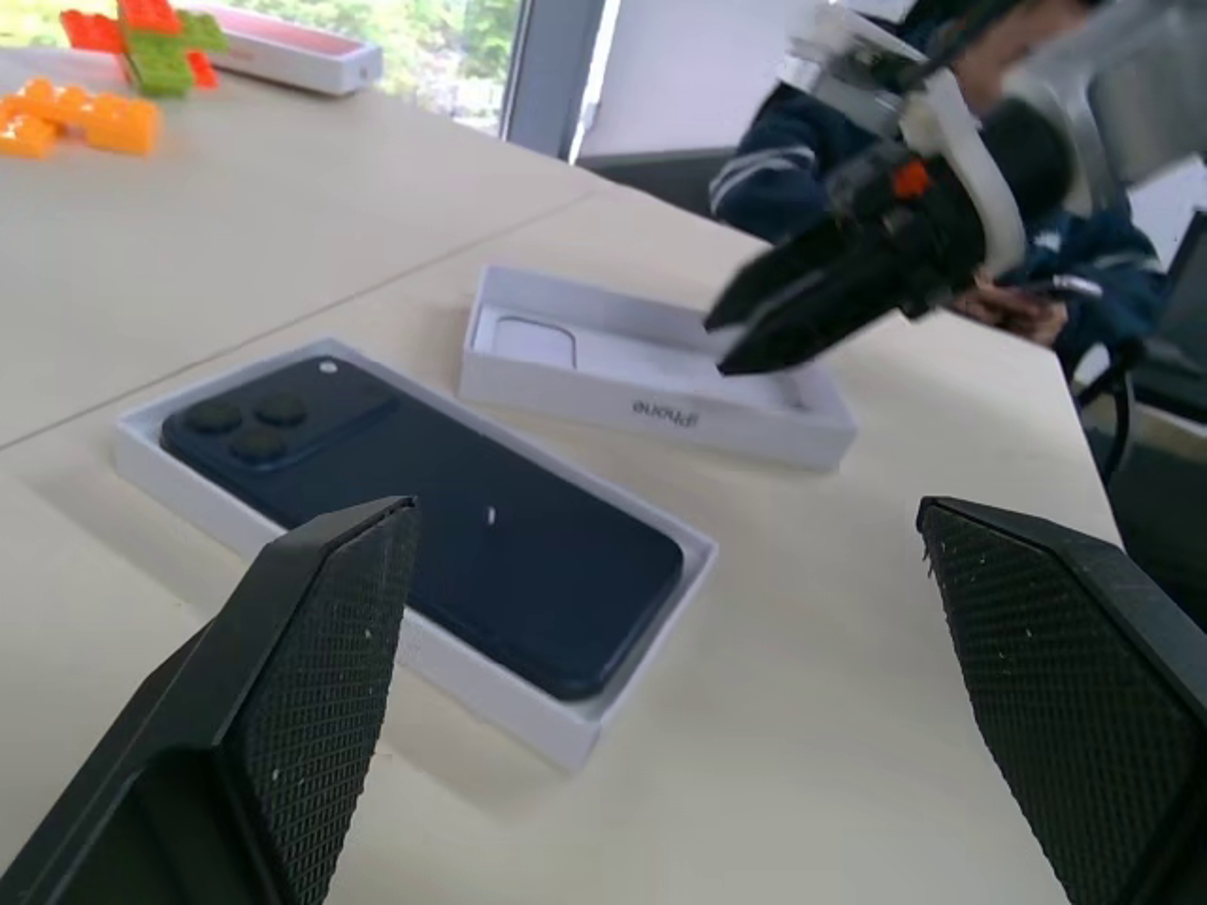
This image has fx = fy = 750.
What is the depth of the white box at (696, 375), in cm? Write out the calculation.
Actual size ≈ 18.5 cm
Opposite edges: (469, 330), (843, 404)
Size in pixels = √((843 − 469)² + (404 − 330)²) = 381 px
Distance = focal length × actual size / size in pixels = 750 × 18.5 / 381 = 36.4 cm
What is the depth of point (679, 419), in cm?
33.4
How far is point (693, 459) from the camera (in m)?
0.328
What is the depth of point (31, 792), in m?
0.157
